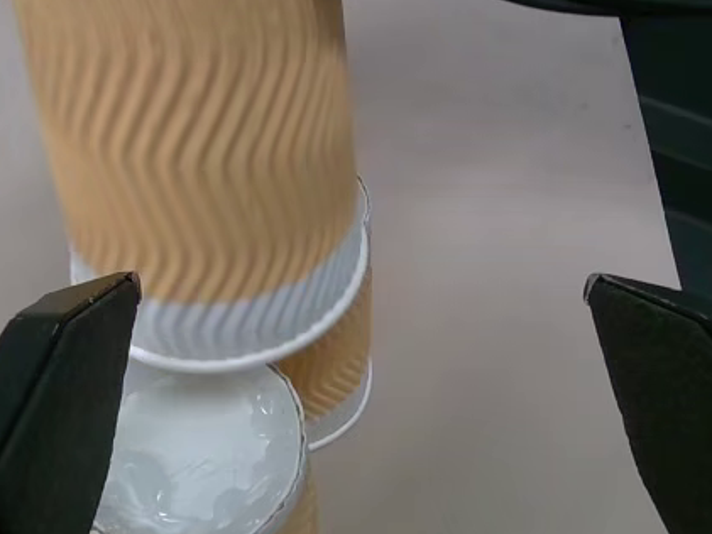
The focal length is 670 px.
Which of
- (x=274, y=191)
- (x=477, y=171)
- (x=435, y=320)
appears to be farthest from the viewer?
(x=477, y=171)

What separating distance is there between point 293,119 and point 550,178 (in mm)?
228

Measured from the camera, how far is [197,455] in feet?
0.424

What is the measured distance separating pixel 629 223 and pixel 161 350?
240 millimetres

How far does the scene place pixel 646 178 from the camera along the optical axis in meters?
0.334

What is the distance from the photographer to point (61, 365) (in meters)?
0.071

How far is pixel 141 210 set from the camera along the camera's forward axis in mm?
126

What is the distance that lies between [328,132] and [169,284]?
44 millimetres

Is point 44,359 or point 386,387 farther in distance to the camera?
point 386,387

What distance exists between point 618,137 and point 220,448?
0.292 meters

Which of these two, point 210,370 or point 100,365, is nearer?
point 100,365

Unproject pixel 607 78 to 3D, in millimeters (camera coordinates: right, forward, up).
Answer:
(142, 386, 107)

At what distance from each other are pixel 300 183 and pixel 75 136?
43 millimetres

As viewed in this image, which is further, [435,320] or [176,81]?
[435,320]

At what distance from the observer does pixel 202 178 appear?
0.399ft

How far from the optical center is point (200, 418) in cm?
13.3

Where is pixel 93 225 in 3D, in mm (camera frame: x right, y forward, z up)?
(-53, 132, 8)

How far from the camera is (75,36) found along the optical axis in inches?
4.24

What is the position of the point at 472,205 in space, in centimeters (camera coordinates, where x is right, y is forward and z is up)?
(5.3, 30.9, 2.8)

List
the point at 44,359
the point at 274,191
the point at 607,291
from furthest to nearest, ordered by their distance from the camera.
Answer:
the point at 274,191 → the point at 607,291 → the point at 44,359

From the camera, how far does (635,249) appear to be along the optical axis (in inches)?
11.81

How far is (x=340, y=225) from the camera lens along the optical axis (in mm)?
149

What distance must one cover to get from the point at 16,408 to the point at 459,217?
0.256 metres
